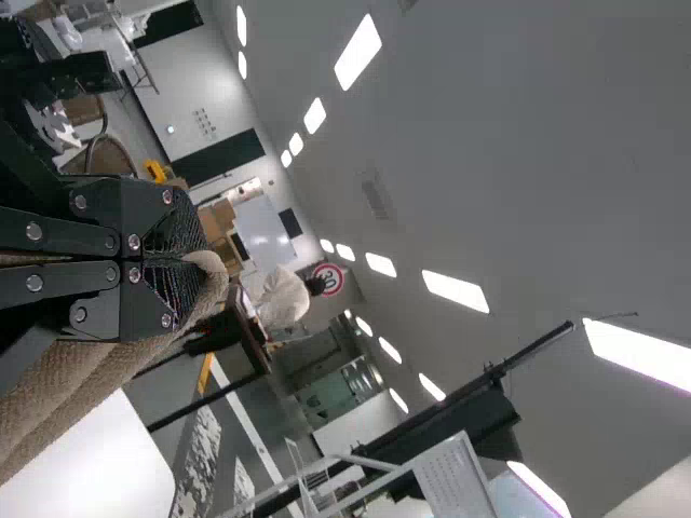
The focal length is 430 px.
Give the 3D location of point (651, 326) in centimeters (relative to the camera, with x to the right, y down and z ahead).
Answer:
(155.3, 36.2, 217.2)

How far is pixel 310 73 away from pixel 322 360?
4671mm

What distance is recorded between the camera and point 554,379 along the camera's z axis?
3225 mm

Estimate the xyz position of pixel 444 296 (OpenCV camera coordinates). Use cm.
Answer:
(95.2, 40.5, 432.0)

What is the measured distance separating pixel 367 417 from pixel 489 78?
245.28 inches

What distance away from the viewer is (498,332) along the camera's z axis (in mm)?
3707

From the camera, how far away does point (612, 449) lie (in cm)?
293.8

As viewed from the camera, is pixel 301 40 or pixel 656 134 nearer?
pixel 656 134

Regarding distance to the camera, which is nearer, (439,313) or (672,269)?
(672,269)

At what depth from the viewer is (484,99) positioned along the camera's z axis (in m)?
2.60

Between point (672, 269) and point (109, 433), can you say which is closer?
point (109, 433)

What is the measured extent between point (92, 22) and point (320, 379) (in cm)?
741.5

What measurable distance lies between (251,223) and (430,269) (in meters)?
3.53

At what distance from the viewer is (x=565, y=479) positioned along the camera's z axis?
372.6cm

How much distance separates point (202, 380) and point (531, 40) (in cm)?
417.2

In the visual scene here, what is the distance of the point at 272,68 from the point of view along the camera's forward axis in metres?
5.87

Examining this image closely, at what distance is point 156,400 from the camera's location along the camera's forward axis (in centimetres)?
316.8

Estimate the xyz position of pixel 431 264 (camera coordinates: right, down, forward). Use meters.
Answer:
(0.820, 0.086, 4.322)

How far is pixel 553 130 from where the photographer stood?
221.3cm

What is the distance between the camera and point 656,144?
174.4 centimetres

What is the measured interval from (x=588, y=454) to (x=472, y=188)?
2226 mm

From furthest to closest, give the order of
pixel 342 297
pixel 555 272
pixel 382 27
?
pixel 342 297 → pixel 382 27 → pixel 555 272

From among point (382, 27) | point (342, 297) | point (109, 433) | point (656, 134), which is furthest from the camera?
point (342, 297)
